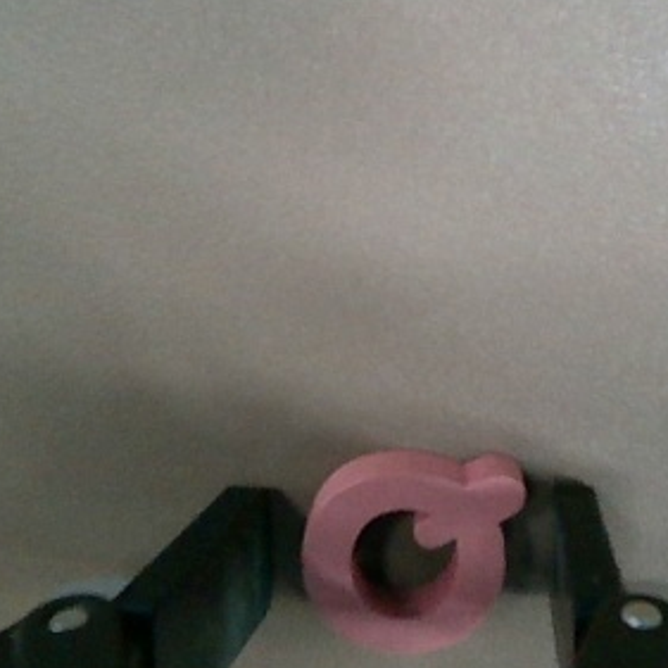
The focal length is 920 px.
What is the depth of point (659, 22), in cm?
14.0
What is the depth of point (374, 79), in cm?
13.9
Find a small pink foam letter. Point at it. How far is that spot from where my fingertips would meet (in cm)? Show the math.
Where the fingertips would meet: at (406, 560), depth ≈ 16.4 cm
Small pink foam letter: at (459, 500), depth ≈ 14.4 cm
Ahead = object depth − fingertip depth = 14.4 − 16.4 = -2.0 cm
Right of the fingertips ≈ 1.0 cm
Down from the fingertips ≈ -1.7 cm
Distance = √(ahead² + right² + down²) = √((-2.0)² + 1.0² + (-1.7)²) = 2.8 cm
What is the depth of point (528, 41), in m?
0.139
